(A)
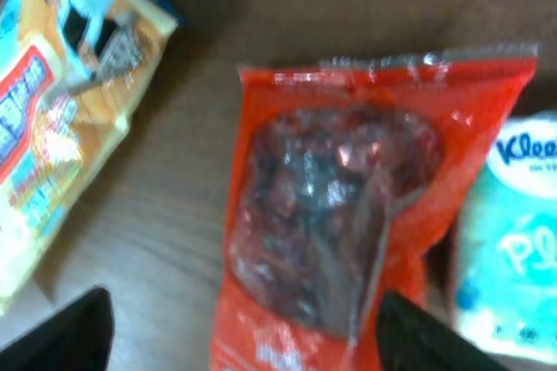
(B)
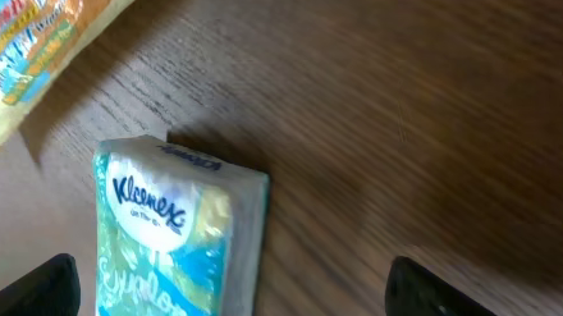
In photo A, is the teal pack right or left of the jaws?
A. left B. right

B. right

